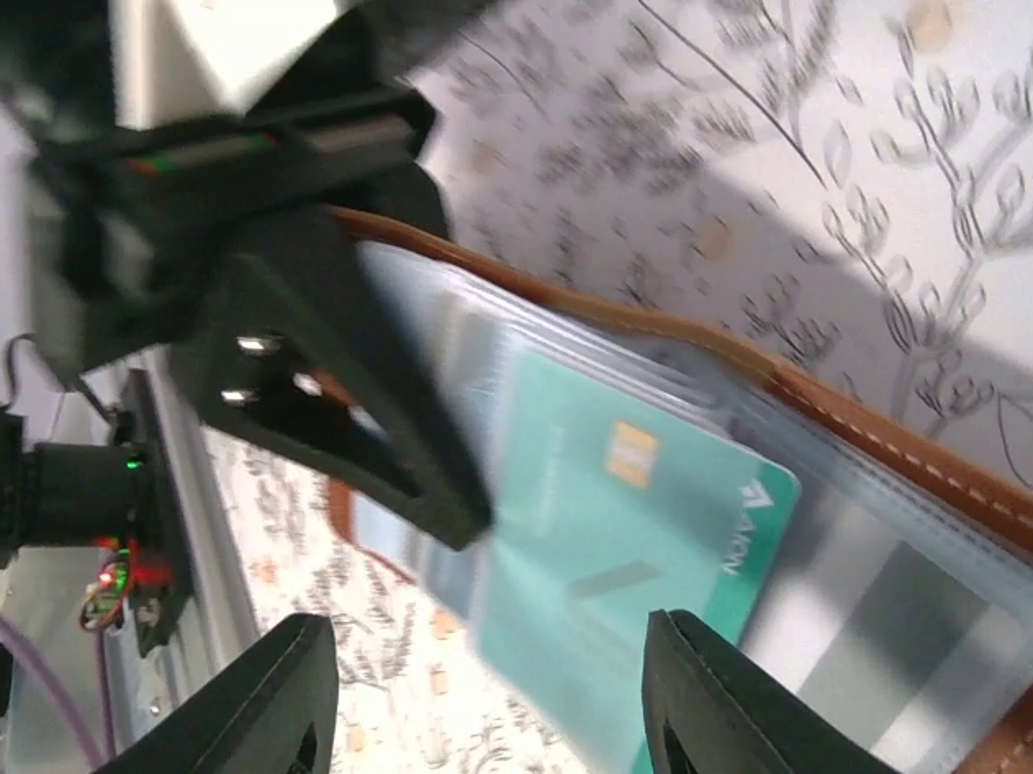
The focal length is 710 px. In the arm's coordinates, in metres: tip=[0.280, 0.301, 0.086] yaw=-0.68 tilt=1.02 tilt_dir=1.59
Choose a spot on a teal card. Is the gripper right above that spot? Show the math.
Teal card: pixel (642, 506)
Where the gripper would land: (764, 628)
Error right in the image ≈ 0.000 m
Error up in the image ≈ 0.021 m
Image right, in the arm's axes = (cos(yaw), sin(yaw)) = (cos(-0.68), sin(-0.68)) = (0.778, -0.629)
Image up, in the arm's axes = (-sin(yaw), cos(yaw)) = (0.629, 0.778)
Move = error right * image right + error up * image up = 0.000 * (0.778, -0.629) + 0.021 * (0.629, 0.778) = (0.013, 0.016) m
Target = tip + move = (0.280, 0.301) + (0.013, 0.016) = (0.293, 0.317) m
Distance to move = sqrt(0.013^2 + 0.016^2) = 0.021 m
Lined up (within 0.02 m)? 0.021 >= 0.02, so no
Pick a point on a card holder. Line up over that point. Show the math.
Card holder: pixel (984, 514)
Where the gripper would land: (764, 628)
Error right in the image ≈ 0.047 m
Error up in the image ≈ 0.016 m
Image right, in the arm's axes = (cos(yaw), sin(yaw)) = (cos(-0.68), sin(-0.68)) = (0.778, -0.629)
Image up, in the arm's axes = (-sin(yaw), cos(yaw)) = (0.629, 0.778)
Move = error right * image right + error up * image up = 0.047 * (0.778, -0.629) + 0.016 * (0.629, 0.778) = (0.047, -0.017) m
Target = tip + move = (0.280, 0.301) + (0.047, -0.017) = (0.327, 0.284) m
Distance to move = sqrt(0.047^2 + (-0.017)^2) = 0.050 m
Lined up to begin with (within 0.02 m)? 0.050 >= 0.02, so no
